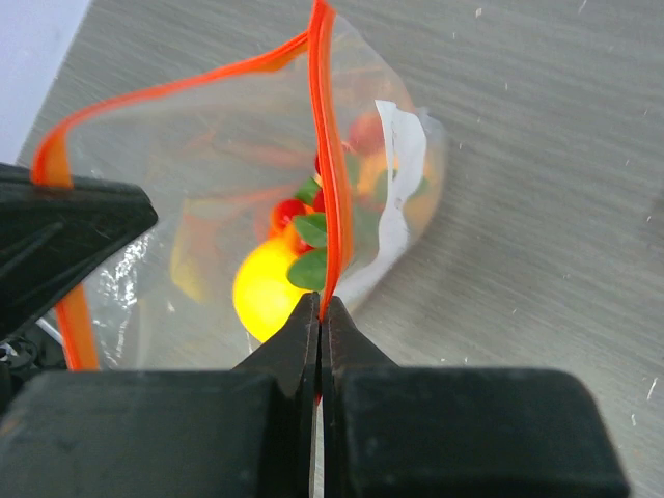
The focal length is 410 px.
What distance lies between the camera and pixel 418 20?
1.240 ft

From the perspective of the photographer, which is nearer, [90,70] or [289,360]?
[289,360]

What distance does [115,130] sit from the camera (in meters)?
0.474

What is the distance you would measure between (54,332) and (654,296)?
23.47 inches

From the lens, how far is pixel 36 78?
1.782 ft

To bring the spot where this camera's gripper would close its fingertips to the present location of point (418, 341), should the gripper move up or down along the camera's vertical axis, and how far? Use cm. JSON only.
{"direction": "down", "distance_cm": 5.8}

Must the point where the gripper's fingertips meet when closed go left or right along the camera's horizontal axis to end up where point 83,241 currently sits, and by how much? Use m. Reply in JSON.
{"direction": "left", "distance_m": 0.095}

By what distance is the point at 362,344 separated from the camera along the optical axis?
96 mm

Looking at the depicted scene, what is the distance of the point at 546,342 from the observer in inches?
12.56

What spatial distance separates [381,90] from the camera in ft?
1.249

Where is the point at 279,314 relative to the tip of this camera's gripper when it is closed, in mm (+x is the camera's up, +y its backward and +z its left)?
(-21, -108, 27)

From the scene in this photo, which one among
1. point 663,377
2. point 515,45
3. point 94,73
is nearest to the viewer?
point 663,377

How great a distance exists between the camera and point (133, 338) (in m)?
0.441

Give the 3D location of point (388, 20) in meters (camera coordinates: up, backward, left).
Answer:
(0.224, -0.388, -0.059)

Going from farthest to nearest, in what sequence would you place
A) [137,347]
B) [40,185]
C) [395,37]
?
[137,347] > [395,37] > [40,185]

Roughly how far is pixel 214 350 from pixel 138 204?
27.1 cm

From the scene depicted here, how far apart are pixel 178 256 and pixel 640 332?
0.419 m

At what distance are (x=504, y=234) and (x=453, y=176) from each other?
0.215ft

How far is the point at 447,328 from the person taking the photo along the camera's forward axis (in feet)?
1.127

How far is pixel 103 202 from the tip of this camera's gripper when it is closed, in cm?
9.5

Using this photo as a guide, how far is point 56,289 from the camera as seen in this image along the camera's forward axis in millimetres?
162

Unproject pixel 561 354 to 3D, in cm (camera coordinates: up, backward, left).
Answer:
(-7.8, -31.5, -18.3)

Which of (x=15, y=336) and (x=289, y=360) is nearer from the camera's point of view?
(x=289, y=360)

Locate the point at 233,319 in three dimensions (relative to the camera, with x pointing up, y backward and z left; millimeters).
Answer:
(-66, -409, 93)

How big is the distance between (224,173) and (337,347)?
1.218 feet

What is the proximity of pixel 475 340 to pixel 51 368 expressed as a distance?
1.517 ft

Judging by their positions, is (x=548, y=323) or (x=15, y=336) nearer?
(x=15, y=336)
